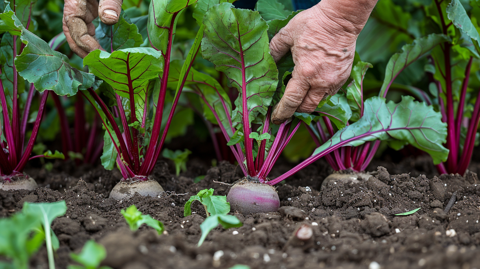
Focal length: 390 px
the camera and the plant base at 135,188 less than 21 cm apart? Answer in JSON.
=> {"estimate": false}
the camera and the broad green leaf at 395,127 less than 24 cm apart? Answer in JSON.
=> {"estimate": false}
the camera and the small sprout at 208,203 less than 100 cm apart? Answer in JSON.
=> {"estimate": true}
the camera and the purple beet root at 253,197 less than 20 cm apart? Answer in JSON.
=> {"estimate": false}
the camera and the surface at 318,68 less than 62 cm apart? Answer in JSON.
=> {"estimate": true}
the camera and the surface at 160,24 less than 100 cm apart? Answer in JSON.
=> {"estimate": true}
